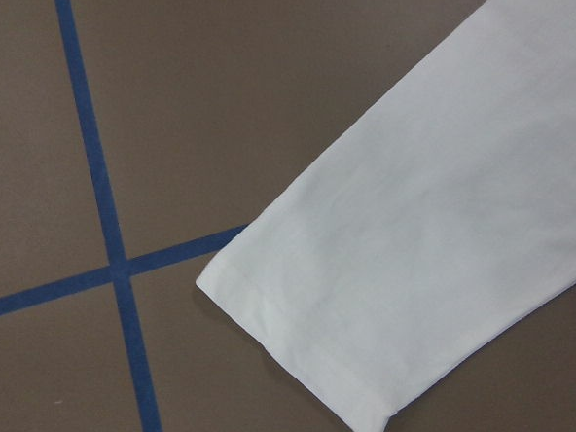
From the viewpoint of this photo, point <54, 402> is 10 in away.
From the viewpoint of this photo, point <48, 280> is 10 in away.
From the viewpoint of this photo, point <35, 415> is 9 in away.
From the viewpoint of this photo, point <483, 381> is 9 in away.
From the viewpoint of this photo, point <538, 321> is 10 in away.
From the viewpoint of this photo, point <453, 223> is 10 in away.
